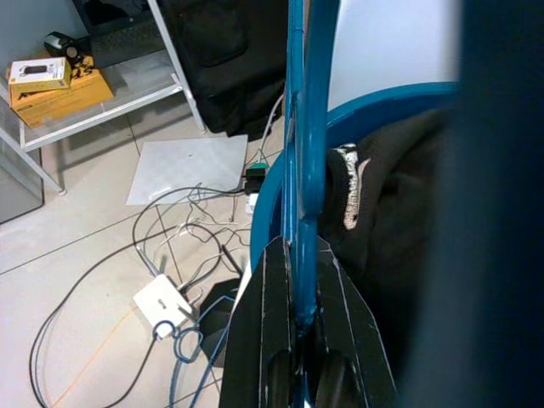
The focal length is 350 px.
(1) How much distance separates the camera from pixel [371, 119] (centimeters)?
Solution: That's 29.6 centimeters.
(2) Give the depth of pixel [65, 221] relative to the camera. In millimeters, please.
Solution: It's roughly 1054 millimeters from the lens.
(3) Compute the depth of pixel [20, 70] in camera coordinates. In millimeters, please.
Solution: Roughly 920 millimeters.
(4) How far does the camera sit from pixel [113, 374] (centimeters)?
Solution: Pixel [113, 374] sits about 82.5 centimeters away.
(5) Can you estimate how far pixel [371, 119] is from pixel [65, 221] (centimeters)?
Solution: Somewhere around 105.6 centimeters.
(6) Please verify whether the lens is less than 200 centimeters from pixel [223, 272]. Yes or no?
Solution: yes
